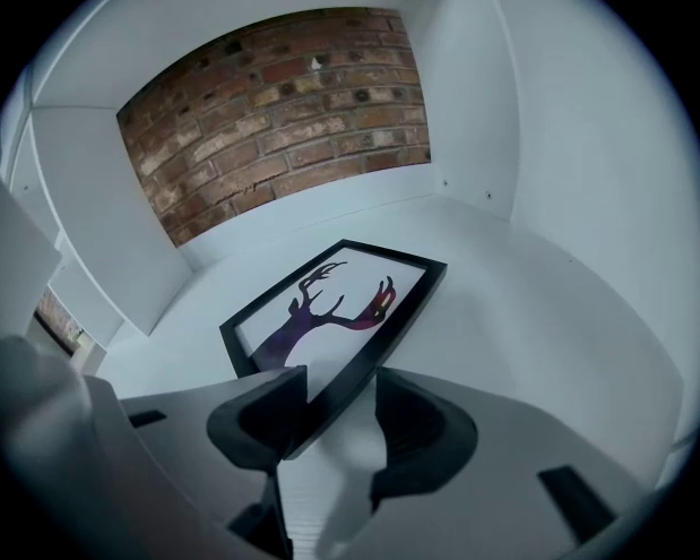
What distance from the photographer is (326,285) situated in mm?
184

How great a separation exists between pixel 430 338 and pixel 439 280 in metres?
0.062

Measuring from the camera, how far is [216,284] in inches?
10.57

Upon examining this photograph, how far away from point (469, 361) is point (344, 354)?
0.299ft

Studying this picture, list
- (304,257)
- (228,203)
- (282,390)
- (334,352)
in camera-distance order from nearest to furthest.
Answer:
1. (282,390)
2. (334,352)
3. (304,257)
4. (228,203)

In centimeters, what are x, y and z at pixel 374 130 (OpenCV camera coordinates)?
(6.8, -39.4, 36.8)

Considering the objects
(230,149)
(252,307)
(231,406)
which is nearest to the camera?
(231,406)

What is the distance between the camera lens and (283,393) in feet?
0.235

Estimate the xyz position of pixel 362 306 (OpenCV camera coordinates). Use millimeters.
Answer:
(11, 23, 152)

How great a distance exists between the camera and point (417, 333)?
0.420ft

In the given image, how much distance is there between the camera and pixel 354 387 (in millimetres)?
108

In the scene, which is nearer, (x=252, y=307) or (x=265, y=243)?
(x=252, y=307)

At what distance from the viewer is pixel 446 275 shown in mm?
169

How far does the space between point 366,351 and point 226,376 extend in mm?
133

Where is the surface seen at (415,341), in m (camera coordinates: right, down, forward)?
(0.051, 0.047, 0.123)

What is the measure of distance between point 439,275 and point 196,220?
1.921 feet

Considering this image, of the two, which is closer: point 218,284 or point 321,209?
point 218,284

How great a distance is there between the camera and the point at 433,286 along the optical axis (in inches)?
5.90

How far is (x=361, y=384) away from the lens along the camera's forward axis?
109 mm

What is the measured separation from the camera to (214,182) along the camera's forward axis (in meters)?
0.336

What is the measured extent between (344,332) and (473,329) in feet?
0.344

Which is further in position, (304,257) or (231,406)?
(304,257)

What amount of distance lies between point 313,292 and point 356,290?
4.7cm
